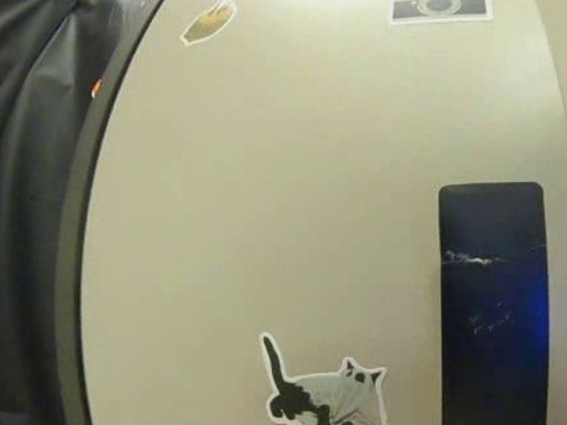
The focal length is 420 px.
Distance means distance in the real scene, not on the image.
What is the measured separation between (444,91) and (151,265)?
158mm

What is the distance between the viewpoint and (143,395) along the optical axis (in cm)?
17.9

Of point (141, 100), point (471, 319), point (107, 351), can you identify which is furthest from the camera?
point (141, 100)

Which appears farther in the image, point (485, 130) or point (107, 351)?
point (107, 351)

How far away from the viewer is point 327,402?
5.58 inches

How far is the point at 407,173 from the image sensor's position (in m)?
0.156

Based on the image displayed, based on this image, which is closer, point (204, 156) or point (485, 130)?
point (485, 130)

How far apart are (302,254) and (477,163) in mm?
79

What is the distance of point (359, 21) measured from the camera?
0.194m

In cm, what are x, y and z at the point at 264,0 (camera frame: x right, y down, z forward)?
(-2.3, -15.1, 23.0)

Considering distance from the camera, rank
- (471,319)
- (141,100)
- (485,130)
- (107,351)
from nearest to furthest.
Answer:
(471,319) < (485,130) < (107,351) < (141,100)

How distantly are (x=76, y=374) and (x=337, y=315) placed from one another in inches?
6.36

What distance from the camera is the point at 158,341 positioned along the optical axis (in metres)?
0.182

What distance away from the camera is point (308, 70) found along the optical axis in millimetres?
193

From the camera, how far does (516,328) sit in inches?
3.84

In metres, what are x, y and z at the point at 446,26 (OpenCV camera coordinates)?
(0.068, -0.107, 0.174)

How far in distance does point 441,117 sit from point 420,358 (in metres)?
0.108

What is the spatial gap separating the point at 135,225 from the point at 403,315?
0.466ft

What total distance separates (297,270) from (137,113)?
0.505 ft

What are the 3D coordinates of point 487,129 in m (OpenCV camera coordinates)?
(0.077, -0.041, 0.148)

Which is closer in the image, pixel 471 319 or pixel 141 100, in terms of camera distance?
pixel 471 319

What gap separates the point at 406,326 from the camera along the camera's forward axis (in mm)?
138

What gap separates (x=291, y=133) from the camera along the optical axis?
18.4cm
